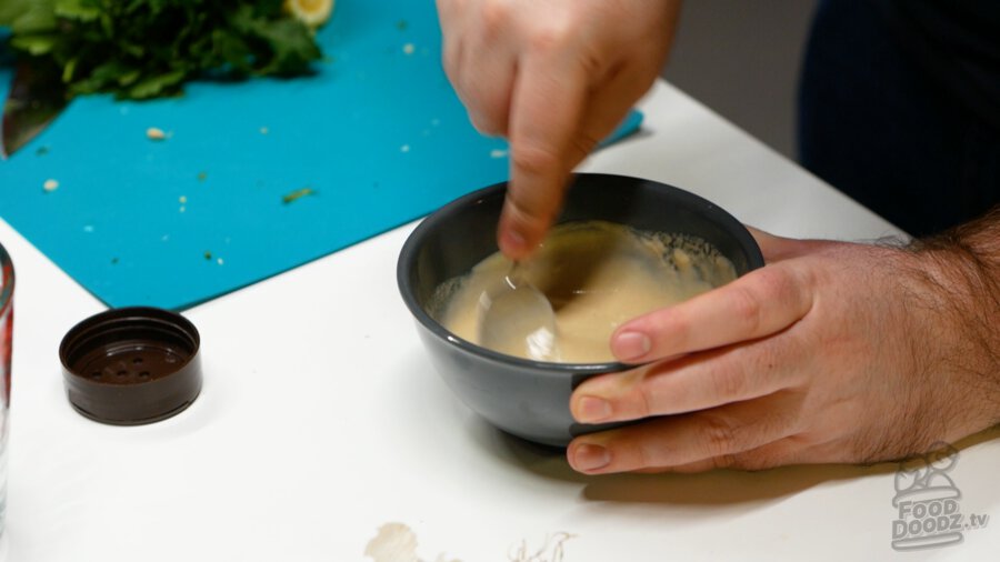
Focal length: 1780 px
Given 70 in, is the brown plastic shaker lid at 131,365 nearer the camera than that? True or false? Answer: true
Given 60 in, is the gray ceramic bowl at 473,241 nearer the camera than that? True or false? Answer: true
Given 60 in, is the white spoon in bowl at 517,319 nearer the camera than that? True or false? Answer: true
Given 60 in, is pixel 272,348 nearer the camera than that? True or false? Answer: true
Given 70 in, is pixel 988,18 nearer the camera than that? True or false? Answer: true
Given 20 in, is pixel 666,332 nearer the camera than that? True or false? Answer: false
